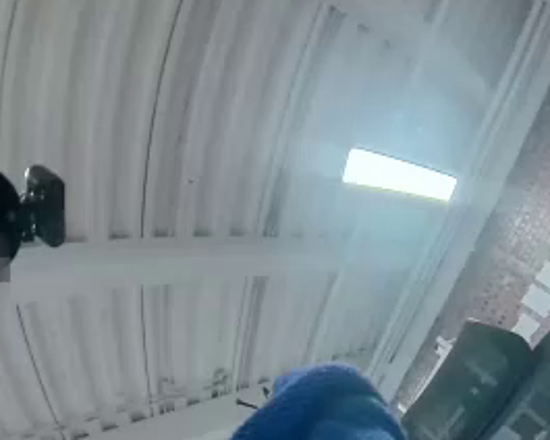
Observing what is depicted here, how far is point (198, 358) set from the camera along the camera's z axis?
7.775ft

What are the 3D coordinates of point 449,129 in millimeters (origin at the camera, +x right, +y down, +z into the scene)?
(1490, -904, 2652)

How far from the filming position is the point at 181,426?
225.6cm

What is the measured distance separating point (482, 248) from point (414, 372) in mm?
1714

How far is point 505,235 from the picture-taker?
8.038 ft

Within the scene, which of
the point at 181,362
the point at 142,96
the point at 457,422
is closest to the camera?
the point at 457,422

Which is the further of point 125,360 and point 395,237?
point 395,237

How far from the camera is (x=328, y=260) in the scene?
2342mm

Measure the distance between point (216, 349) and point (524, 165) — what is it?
10.388ft

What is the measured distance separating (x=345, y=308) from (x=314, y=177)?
1.42 metres

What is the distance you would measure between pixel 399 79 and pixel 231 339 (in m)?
2.40

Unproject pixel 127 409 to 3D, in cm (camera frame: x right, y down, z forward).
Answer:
(-124.4, 136.2, 214.3)

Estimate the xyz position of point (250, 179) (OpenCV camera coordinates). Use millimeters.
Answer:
(-156, -254, 2097)

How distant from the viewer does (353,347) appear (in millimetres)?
3393

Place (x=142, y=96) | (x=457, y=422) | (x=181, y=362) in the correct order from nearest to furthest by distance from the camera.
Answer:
(x=457, y=422) → (x=142, y=96) → (x=181, y=362)

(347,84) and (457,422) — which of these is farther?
(347,84)

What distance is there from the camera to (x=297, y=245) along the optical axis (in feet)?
7.56

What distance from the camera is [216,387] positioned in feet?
8.44

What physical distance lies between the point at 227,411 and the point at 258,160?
209.2 centimetres

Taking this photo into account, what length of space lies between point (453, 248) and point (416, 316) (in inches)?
35.14

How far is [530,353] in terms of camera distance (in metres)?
0.36

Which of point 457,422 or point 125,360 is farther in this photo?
point 125,360

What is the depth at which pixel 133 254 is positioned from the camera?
1.69 metres
